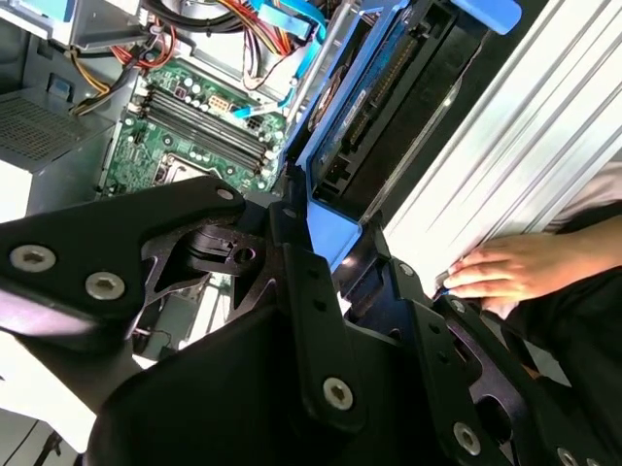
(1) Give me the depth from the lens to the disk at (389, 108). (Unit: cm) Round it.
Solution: Depth: 13 cm.
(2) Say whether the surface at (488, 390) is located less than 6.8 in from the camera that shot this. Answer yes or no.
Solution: Yes
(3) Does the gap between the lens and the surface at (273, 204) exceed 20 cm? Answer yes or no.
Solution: No
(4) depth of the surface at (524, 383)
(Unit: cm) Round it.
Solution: Looks like 10 cm.
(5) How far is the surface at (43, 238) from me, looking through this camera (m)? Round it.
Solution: 0.07 m, roughly.
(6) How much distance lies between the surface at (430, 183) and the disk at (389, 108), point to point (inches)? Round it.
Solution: Somewhere around 14 in.
